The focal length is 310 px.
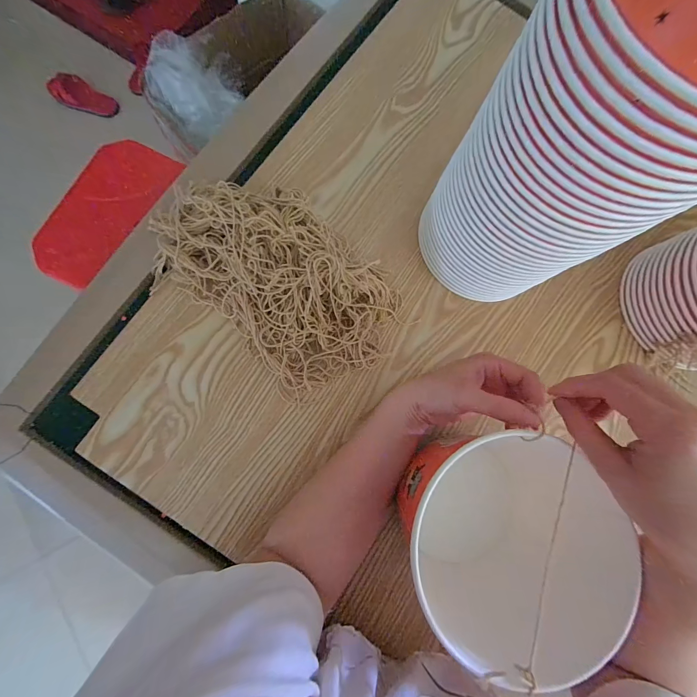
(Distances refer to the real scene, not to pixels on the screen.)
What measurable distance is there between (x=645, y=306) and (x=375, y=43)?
1.600 feet

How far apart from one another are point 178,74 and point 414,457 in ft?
2.682

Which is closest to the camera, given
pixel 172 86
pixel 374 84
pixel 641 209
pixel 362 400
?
pixel 641 209

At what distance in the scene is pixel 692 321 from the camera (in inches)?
13.09

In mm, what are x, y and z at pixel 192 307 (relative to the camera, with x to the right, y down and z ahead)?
(-177, -47, 358)

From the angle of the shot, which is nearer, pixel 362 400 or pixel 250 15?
pixel 362 400

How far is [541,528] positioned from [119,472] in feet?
1.429

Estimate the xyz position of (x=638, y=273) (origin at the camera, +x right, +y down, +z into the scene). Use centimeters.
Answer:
(35.5, -9.2, 38.5)

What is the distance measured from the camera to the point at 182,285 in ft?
1.165

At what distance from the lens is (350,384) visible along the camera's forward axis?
1.176ft

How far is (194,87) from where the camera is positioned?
638 mm

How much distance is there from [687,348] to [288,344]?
434 mm

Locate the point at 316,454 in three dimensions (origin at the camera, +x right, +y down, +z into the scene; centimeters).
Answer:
(-3.5, 11.8, 34.8)

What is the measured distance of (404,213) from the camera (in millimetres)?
401

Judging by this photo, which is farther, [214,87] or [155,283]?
[214,87]

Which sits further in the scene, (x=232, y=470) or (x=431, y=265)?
(x=431, y=265)

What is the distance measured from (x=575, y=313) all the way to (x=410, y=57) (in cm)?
41.2

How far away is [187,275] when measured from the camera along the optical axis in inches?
13.52

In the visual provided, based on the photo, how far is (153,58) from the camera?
595 mm

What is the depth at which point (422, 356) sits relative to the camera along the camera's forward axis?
0.374 metres

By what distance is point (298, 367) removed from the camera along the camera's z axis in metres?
0.346

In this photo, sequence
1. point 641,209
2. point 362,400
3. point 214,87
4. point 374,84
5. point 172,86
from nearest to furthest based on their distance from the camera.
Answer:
point 641,209
point 362,400
point 374,84
point 172,86
point 214,87

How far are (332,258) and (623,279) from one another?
1.235ft
